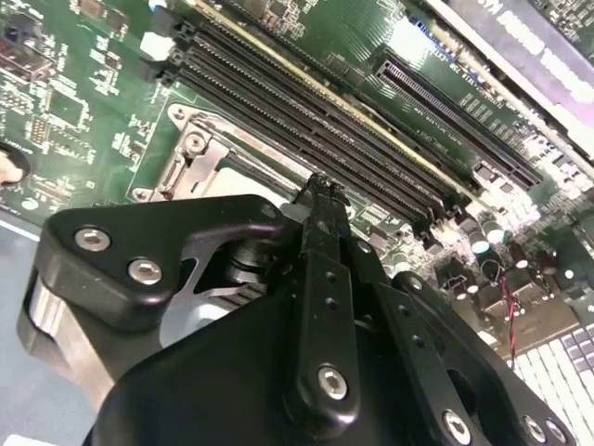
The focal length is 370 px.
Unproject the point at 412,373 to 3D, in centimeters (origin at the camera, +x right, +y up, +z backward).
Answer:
(2.3, -3.0, -7.1)

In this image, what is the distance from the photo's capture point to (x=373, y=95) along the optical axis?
0.151m

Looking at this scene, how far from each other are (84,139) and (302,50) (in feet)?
0.373

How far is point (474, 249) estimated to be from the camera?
0.188m

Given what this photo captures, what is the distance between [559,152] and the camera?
6.28 inches

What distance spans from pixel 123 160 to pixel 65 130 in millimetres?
29

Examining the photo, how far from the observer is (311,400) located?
2.28 inches

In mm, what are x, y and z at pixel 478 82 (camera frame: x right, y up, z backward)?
(72, 55, -143)

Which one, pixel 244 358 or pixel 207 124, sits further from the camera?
pixel 207 124

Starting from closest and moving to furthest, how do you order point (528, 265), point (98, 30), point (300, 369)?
point (300, 369), point (98, 30), point (528, 265)

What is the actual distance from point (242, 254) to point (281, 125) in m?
0.076

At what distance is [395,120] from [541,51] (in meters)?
0.085

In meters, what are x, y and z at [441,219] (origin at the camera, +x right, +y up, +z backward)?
(0.068, 0.001, -0.172)

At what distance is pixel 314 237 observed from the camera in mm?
111

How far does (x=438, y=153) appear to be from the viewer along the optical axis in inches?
6.50

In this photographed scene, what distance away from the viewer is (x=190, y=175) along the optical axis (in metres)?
0.176

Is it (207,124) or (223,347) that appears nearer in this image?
(223,347)

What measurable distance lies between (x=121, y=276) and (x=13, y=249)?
0.188m

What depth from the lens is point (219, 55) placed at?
0.472 ft

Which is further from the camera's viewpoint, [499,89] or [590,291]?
[590,291]

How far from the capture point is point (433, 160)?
16.4cm

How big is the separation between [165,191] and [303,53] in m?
0.096

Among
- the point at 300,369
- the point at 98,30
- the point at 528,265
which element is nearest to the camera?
the point at 300,369
